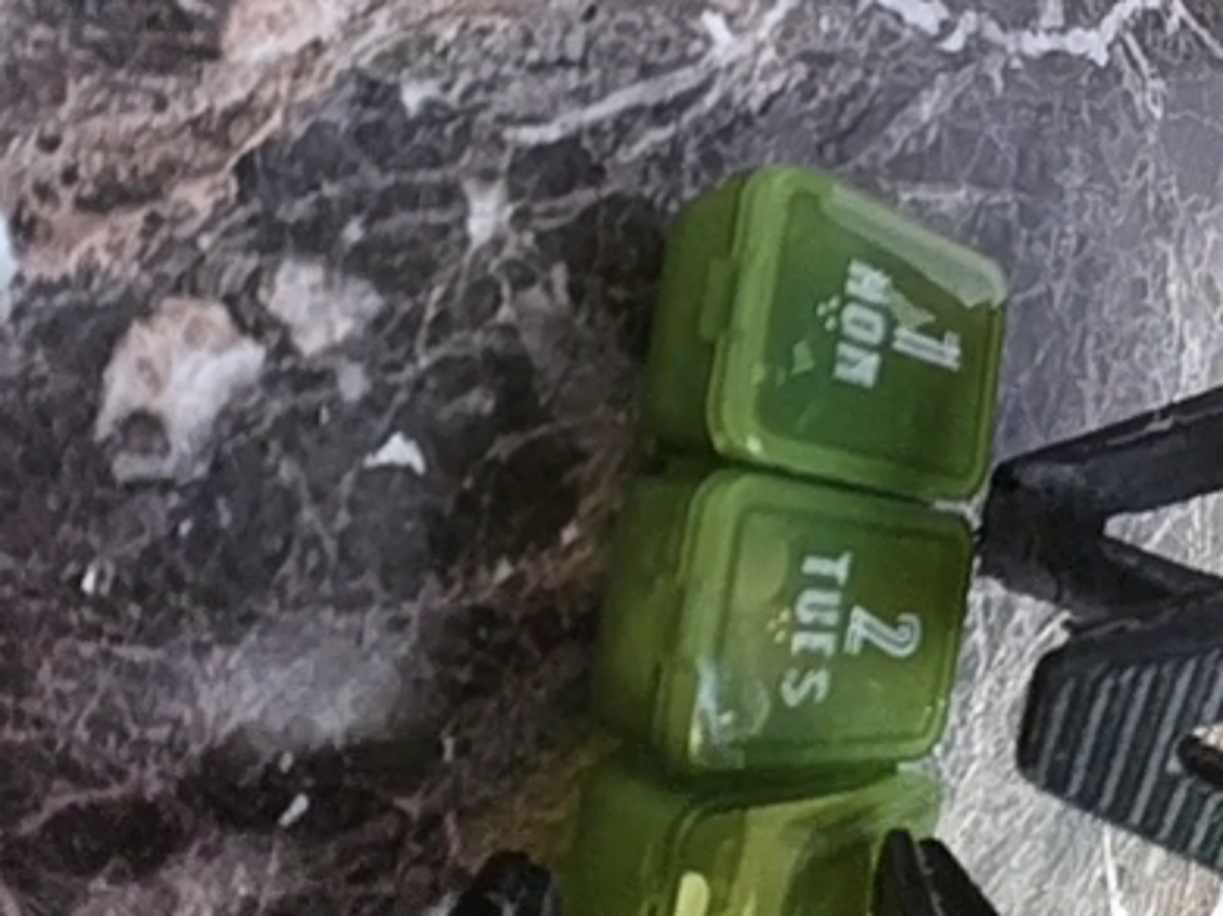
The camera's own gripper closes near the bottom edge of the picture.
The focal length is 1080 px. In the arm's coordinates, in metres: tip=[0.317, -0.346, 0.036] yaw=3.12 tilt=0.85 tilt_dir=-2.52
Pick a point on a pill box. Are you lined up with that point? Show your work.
Pill box: pixel (802, 508)
Spot straight below the gripper: (721, 891)
Gap right in the image ~ 0.008 m
Gap up in the image ~ 0.037 m
Image right, in the arm's axes = (cos(yaw), sin(yaw)) = (cos(3.12), sin(3.12)) = (-1.000, 0.022)
Image up, in the arm's axes = (-sin(yaw), cos(yaw)) = (-0.022, -1.000)
Move = gap right * image right + gap up * image up = 0.008 * (-1.000, 0.022) + 0.037 * (-0.022, -1.000) = (-0.009, -0.037) m
New position = tip + move = (0.317, -0.346) + (-0.009, -0.037) = (0.308, -0.383) m
Distance to move = sqrt((-0.009)**2 + (-0.037)**2) = 0.038 m
Lined up (within 0.02 m)? 0.038 >= 0.02, so no
